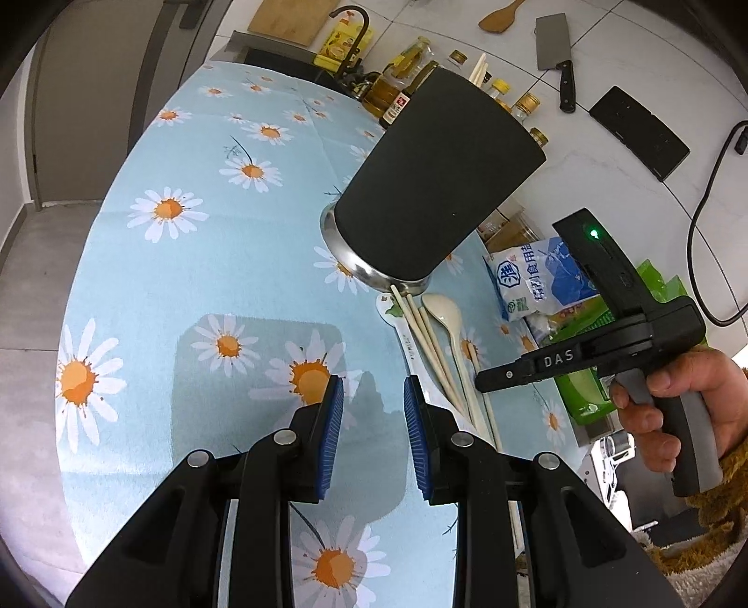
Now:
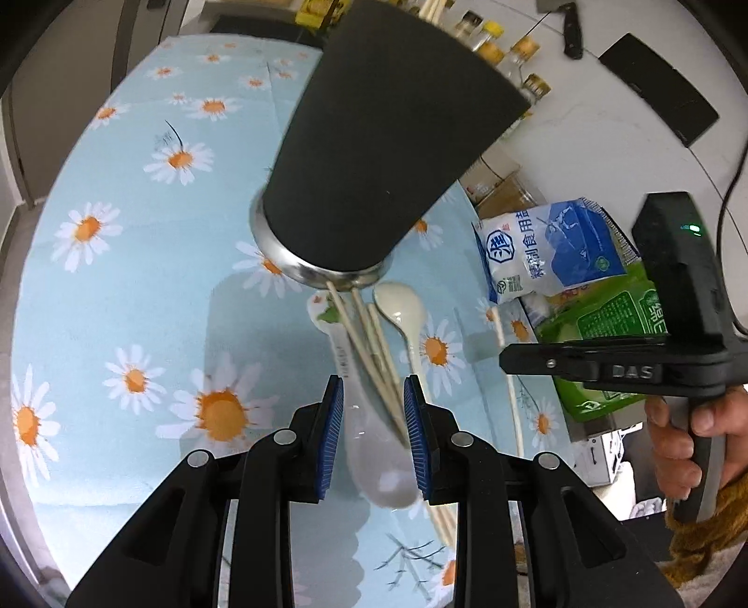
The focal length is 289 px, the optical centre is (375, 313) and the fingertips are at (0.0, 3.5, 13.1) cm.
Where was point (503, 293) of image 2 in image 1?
[513, 312]
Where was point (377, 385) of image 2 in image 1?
[435, 370]
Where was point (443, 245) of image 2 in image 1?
[465, 272]
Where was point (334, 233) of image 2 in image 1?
[403, 246]
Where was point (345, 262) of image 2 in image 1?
[405, 271]
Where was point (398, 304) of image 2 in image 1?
[442, 309]
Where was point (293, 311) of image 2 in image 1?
[365, 305]
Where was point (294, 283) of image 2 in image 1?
[363, 285]
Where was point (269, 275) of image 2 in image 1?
[343, 276]
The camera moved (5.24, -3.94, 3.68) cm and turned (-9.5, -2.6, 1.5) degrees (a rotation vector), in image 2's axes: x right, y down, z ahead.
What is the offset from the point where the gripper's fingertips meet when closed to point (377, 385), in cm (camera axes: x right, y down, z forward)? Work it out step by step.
Same point in image 1: (435, 370)
Lens distortion: small
Without the rotation = (435, 370) rotated by (9.5, 2.6, -1.5) degrees = (448, 320)
Shift in x = 448 - 377 = 71 px
Pixels from centre = 448 - 375 = 73 px
Depth = (focal length * move right - pixels from centre * move ahead) / shift = (289 * 5.24 - 73 * 3.68) / 71 = (1514.36 - 268.64) / 71 = 1245.72 / 71 = 17.5 cm
Right of the camera = (x - centre x) * depth / focal length = (377 - 375) * 17.5 / 289 = 0.1 cm
Down from the camera = (y - centre y) * depth / focal length = (385 - 313) * 17.5 / 289 = 4.4 cm
From the fingertips = (right, down, depth) - fingertips = (0.1, 4.4, 17.5) - (0.0, 3.5, 13.1) = (0.1, 0.9, 4.4) cm
Between the fingers? no
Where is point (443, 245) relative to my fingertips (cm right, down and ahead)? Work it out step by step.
Same point in image 1: (465, 272)
Lens distortion: small
Without the rotation = (465, 272) rotated by (9.5, 2.6, -1.5) degrees = (482, 218)
Shift in x = 482 - 443 = 39 px
Pixels from centre = 482 - 375 = 107 px
Depth = (focal length * move right - pixels from centre * move ahead) / shift = (289 * 5.24 - 107 * 3.68) / 39 = (1514.36 - 393.76) / 39 = 1120.6 / 39 = 28.7 cm
Right of the camera ≈ 7.0 cm
Down from the camera ≈ -6.9 cm
From the fingertips = (right, down, depth) - fingertips = (7.0, -6.9, 28.7) - (0.0, 3.5, 13.1) = (7.0, -10.4, 15.6) cm
Between the fingers? no
